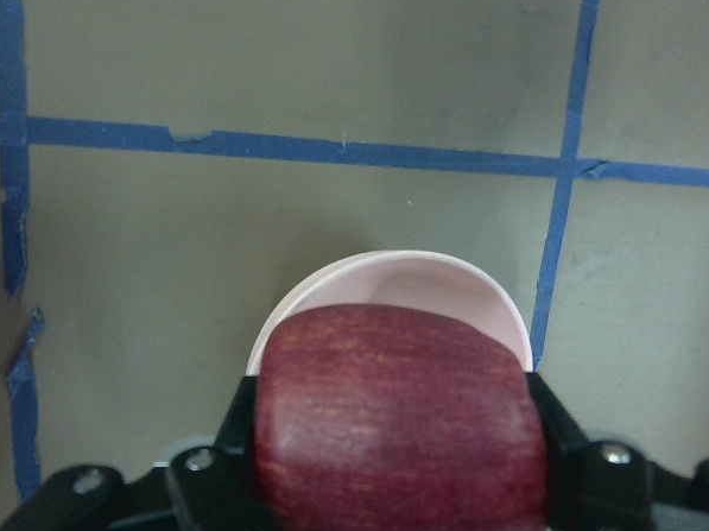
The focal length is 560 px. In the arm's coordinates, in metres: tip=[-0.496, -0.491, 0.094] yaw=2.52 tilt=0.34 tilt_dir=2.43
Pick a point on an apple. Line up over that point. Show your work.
Apple: at (399, 430)
Spot straight below the gripper: (389, 402)
Error right in the picture ≈ -0.013 m
Error up in the picture ≈ 0.015 m (as if seen from straight overhead; perspective puts the point's pixel below the landing spot)
Picture right, in the arm's axes = (cos(yaw), sin(yaw)) = (cos(2.52), sin(2.52)) = (-0.813, 0.582)
Picture up, in the arm's axes = (-sin(yaw), cos(yaw)) = (-0.582, -0.813)
Move = error right × picture right + error up × picture up = -0.013 × (-0.813, 0.582) + 0.015 × (-0.582, -0.813) = (0.002, -0.020) m
Target = tip + move = (-0.496, -0.491) + (0.002, -0.020) = (-0.494, -0.511) m
Length of the move = √(0.002² + (-0.020)²) = 0.02010 m
Lined up to begin with (within 0.02 m)? 0.02010 ≥ 0.02, so no
